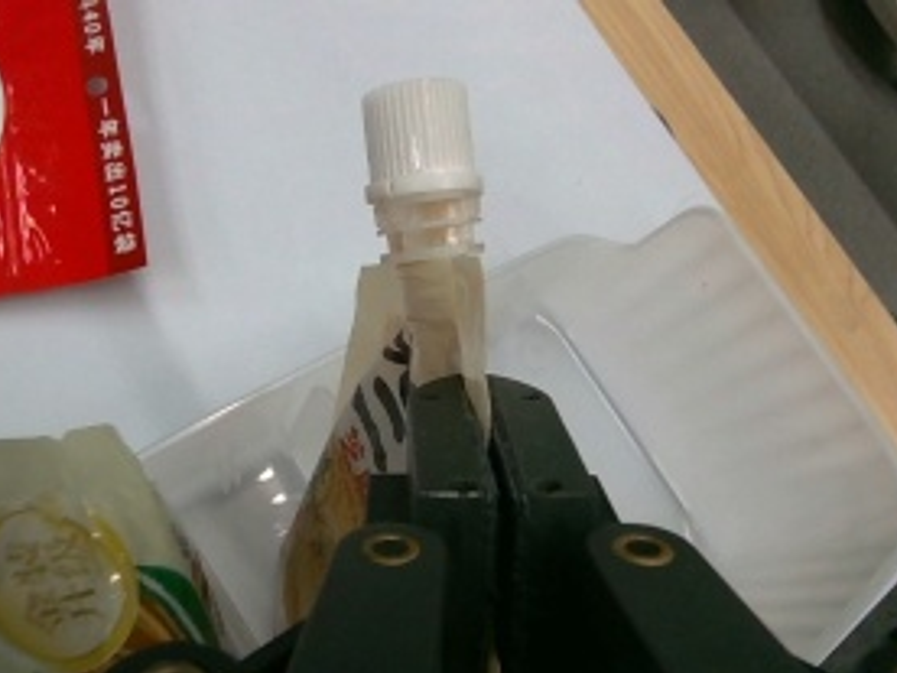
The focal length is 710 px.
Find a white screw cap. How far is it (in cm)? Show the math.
Pixel: (420, 147)
Endpoints: (413, 79), (424, 192)
Apparent span = √((424 − 413)² + (192 − 79)²) = 114 px
Actual span ≈ 1.5 cm
Depth = focal length × actual span / apparent span = 710 × 1.5 / 114 = 9.3 cm
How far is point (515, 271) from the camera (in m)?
0.264
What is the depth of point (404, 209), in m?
0.098
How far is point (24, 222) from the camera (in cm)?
24.3
